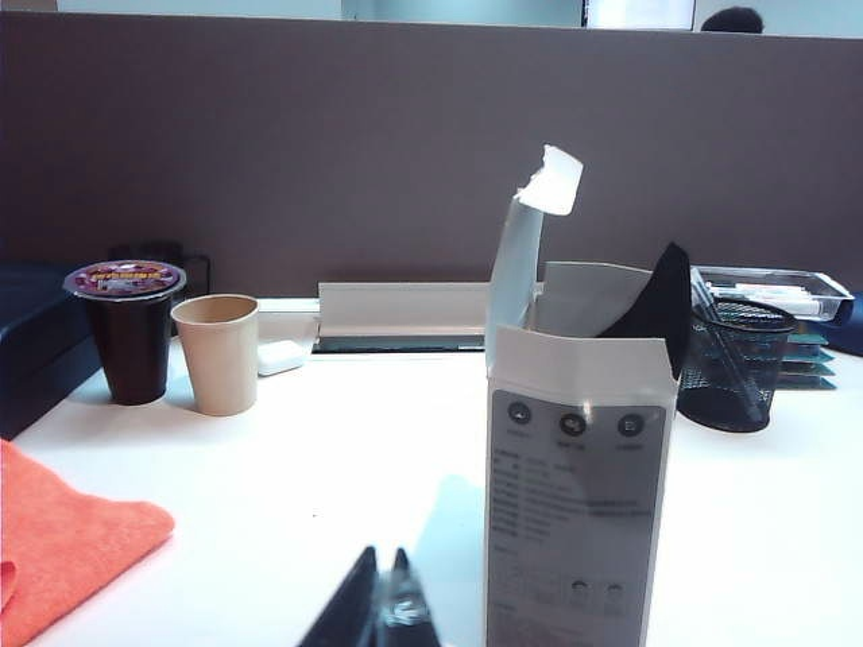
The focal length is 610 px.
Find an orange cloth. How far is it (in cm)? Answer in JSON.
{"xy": [70, 539], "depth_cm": 38.2}
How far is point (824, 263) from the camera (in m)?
0.826
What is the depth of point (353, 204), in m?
0.748
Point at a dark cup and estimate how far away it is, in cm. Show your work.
Pixel: (732, 364)
Edge pixels: (722, 428), (747, 303)
Size in the image = sqrt((747 - 722)^2 + (428 - 303)^2) = 127 px
Actual size ≈ 12.1 cm
Depth = focal length * actual size / size in the image = 610 * 12.1 / 127 = 58.1 cm
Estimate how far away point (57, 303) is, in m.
0.561
